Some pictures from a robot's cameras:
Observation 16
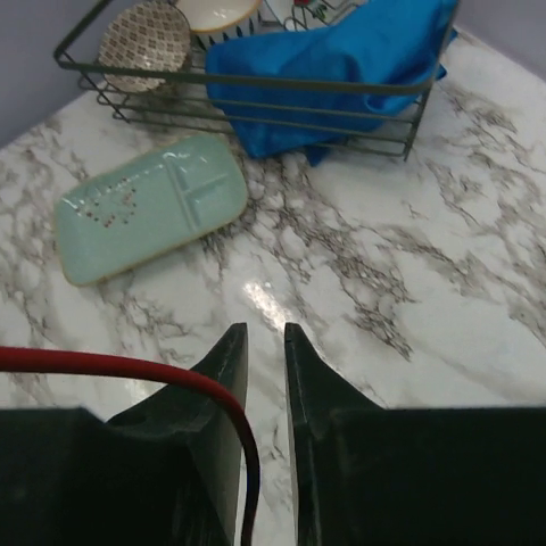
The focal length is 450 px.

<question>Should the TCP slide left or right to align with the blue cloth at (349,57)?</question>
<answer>Right.</answer>
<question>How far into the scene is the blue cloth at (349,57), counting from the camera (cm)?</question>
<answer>39.2 cm.</answer>
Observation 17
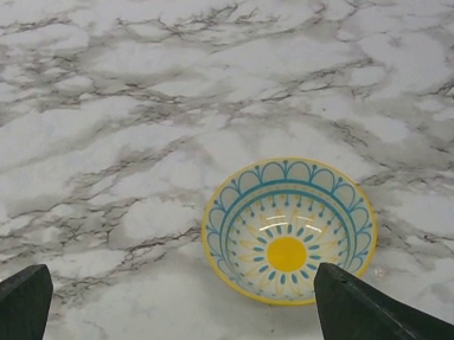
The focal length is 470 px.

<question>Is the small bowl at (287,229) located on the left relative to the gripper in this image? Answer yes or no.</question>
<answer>No.</answer>
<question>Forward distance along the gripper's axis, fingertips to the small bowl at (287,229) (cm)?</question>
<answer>15.7 cm.</answer>
